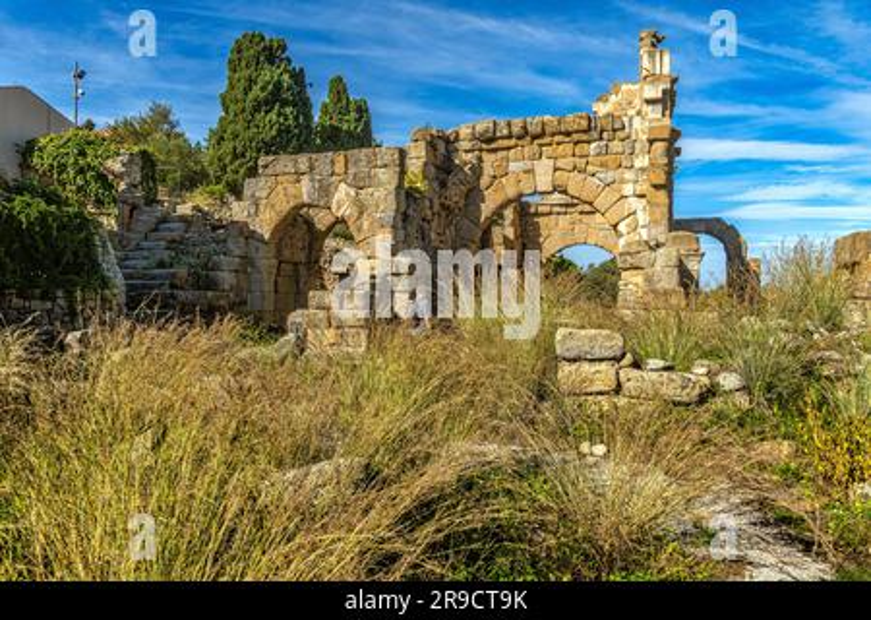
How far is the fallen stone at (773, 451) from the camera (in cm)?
477.3
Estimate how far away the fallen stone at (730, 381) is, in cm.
556.6
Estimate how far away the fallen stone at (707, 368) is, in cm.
579.3
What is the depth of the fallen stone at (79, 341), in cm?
634.4
